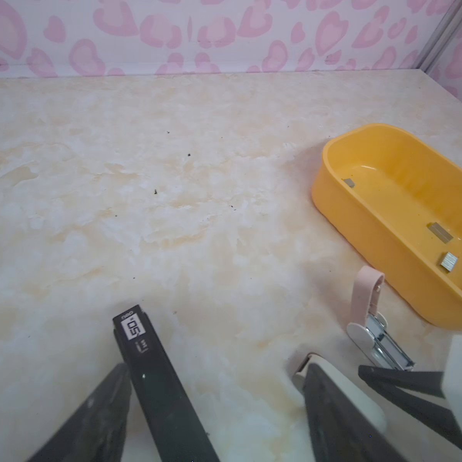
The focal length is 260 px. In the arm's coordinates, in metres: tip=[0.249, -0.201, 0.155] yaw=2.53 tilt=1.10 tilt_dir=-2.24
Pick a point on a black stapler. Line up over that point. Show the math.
Black stapler: pixel (151, 380)
Going straight down, the gripper lands at: (195, 404)
Offset right in the picture ≈ -0.031 m
Offset up in the picture ≈ 0.014 m
Picture right, in the arm's axes = (cos(yaw), sin(yaw)) = (cos(2.53), sin(2.53)) = (-0.819, 0.574)
Picture up, in the arm's axes = (-sin(yaw), cos(yaw)) = (-0.574, -0.819)
Move = offset right × picture right + offset up × picture up = -0.031 × (-0.819, 0.574) + 0.014 × (-0.574, -0.819) = (0.017, -0.029) m
Goal = tip + move = (0.249, -0.201) + (0.017, -0.029) = (0.266, -0.230) m
Length of the move = √(0.017² + (-0.029)²) = 0.034 m
Lined up already (within 0.02 m)? 0.034 ≥ 0.02, so no
